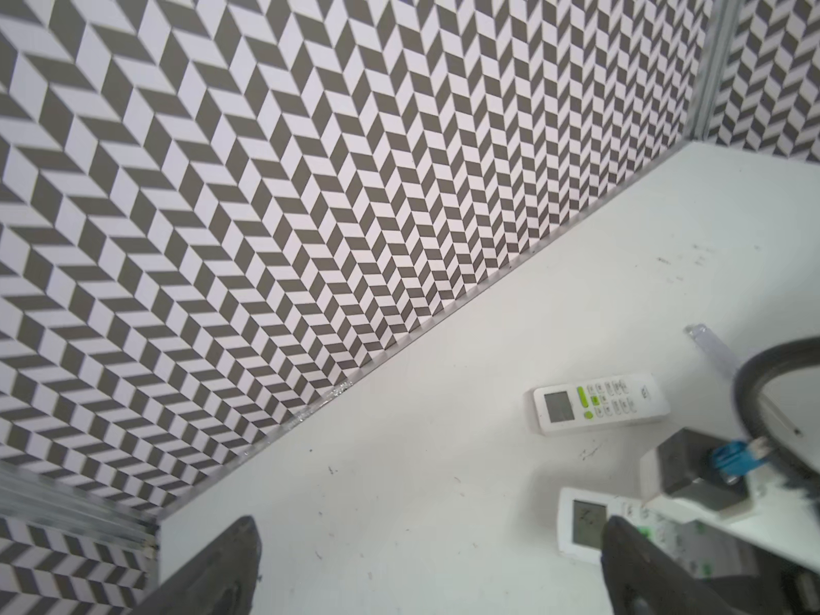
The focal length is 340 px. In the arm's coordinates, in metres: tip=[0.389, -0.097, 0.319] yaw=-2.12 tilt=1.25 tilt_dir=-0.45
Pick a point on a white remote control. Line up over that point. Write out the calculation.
White remote control: pixel (620, 400)
Spot straight below the gripper: below the picture
Gap right in the picture ≈ 0.153 m
Gap up in the picture ≈ 0.194 m
Picture right, in the arm's axes = (cos(yaw), sin(yaw)) = (cos(-2.12), sin(-2.12)) = (-0.522, -0.853)
Picture up, in the arm's axes = (-sin(yaw), cos(yaw)) = (0.853, -0.522)
Move = gap right × picture right + gap up × picture up = 0.153 × (-0.522, -0.853) + 0.194 × (0.853, -0.522) = (0.086, -0.232) m
New position = tip + move = (0.389, -0.097) + (0.086, -0.232) = (0.475, -0.329) m
Distance to move = √(0.086² + (-0.232)²) = 0.247 m
Already lined up (within 0.02 m)? 0.247 ≥ 0.02, so no
